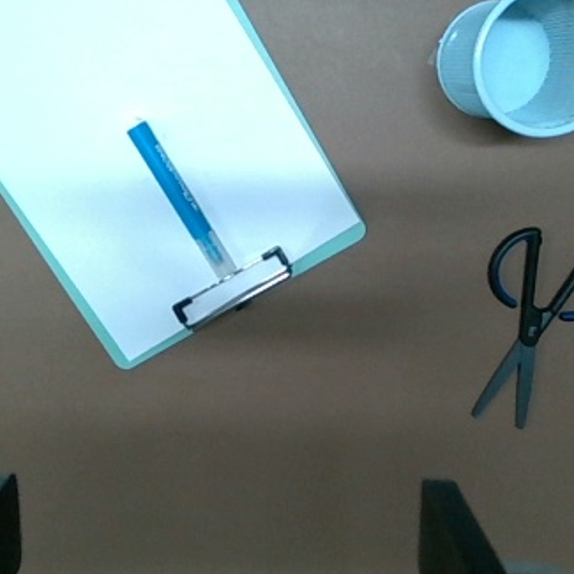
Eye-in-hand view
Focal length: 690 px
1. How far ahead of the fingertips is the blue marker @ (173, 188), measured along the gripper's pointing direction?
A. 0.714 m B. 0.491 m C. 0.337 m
C.
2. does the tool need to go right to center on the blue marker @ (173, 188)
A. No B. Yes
A.
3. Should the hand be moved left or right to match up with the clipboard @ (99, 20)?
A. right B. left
B.
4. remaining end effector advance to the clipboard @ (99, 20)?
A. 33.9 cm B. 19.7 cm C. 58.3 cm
A.
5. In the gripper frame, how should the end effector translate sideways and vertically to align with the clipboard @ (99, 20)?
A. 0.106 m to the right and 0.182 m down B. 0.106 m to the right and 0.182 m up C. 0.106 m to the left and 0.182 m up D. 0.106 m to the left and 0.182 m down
C.
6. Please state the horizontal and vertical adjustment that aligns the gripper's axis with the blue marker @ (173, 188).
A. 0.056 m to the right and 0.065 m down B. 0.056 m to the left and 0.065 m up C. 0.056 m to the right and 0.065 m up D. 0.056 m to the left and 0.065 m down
B.
